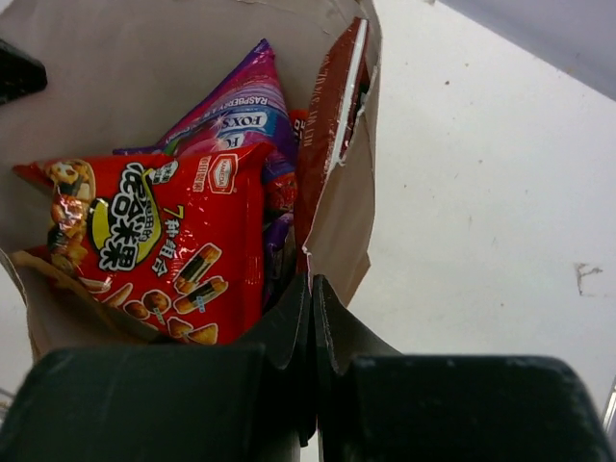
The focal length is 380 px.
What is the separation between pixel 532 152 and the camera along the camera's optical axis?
0.52 metres

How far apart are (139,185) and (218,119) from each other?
56mm

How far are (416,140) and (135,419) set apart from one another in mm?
513

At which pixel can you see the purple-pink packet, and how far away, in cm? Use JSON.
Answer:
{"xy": [242, 107], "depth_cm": 20.4}

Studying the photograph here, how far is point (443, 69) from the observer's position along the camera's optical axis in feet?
1.70

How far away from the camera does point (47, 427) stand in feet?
0.10

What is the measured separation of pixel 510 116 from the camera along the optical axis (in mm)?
520

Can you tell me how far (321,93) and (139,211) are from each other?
3.96 inches

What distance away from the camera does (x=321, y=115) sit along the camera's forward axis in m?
0.15

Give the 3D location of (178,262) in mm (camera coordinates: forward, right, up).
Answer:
(174, -63, -12)

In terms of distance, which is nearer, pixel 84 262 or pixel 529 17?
pixel 84 262

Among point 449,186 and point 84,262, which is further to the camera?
point 449,186

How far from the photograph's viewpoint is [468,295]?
0.48 m

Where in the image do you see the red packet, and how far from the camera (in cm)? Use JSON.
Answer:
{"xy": [165, 250], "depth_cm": 17.6}

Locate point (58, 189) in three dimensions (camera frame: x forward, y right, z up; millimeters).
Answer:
(173, -119, 22)

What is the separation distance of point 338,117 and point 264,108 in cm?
7.5

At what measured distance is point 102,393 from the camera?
0.03m

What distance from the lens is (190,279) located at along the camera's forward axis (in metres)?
0.17

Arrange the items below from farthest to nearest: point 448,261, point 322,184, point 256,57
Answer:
point 448,261
point 256,57
point 322,184
